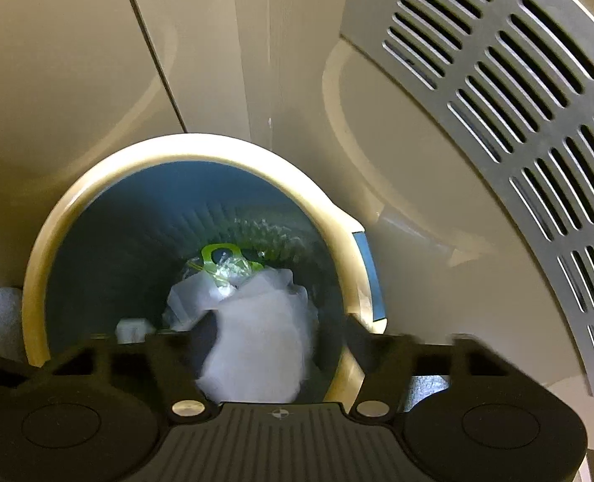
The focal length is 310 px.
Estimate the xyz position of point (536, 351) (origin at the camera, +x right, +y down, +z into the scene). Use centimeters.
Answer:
(13.8, 6.3, 13.2)

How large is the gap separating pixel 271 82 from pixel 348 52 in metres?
0.108

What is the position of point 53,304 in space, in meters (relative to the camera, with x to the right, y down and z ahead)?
(-0.213, 0.055, 0.210)

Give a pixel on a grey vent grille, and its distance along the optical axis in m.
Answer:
[515,133], 0.086 m

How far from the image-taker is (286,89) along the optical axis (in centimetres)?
21.1

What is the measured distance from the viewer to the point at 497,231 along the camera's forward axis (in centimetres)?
12.4

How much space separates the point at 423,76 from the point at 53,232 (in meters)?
0.272

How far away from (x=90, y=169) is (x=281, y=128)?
6.62 inches

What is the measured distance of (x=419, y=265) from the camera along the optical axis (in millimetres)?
209

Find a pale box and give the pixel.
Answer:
[132, 329]

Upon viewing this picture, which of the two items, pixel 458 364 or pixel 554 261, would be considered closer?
pixel 458 364

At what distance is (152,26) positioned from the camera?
0.512 ft

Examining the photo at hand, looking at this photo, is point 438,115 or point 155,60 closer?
point 438,115

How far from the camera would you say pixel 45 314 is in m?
0.198

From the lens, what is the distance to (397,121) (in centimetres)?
14.1

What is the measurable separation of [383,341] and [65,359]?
0.322ft

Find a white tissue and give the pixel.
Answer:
[260,341]

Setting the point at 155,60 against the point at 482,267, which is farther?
the point at 155,60

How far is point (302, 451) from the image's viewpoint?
1.82 inches

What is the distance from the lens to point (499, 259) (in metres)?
0.132
